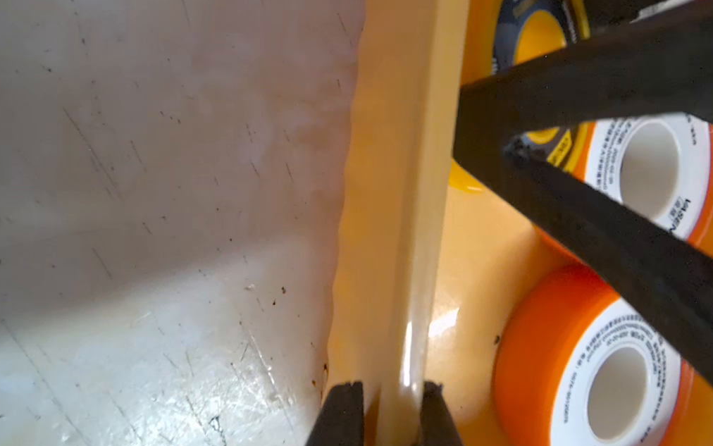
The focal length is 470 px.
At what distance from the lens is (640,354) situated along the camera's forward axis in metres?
0.164

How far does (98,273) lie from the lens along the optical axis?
117 millimetres

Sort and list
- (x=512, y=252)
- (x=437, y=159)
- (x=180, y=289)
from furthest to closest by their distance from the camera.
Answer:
(x=512, y=252)
(x=180, y=289)
(x=437, y=159)

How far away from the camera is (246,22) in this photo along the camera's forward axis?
115 mm

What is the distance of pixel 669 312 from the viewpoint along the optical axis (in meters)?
0.075

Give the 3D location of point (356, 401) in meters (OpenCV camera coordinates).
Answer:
(0.000, 0.030, 0.092)

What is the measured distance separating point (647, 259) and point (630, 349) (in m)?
0.103

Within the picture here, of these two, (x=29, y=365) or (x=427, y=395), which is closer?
(x=427, y=395)

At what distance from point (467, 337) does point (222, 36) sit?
117mm

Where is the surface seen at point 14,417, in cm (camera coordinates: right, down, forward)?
(-7.7, 4.0, 11.8)

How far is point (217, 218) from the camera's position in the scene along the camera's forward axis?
0.124 m

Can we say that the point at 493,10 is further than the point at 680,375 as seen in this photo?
No

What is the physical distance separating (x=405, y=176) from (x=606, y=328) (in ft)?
0.370

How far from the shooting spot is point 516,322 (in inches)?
6.58

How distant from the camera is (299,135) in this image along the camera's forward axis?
4.99 inches

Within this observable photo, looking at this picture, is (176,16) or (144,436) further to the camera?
(144,436)

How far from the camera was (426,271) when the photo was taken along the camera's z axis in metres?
0.079

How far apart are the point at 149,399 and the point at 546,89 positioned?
0.117m

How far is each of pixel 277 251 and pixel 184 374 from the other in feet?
0.122

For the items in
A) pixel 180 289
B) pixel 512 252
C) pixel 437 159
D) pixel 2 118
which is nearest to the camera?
pixel 437 159

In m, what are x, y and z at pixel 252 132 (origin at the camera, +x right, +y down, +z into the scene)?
(-0.027, -0.023, 0.122)

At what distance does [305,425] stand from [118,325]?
6.0 centimetres

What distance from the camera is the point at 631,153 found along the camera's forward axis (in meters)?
0.154
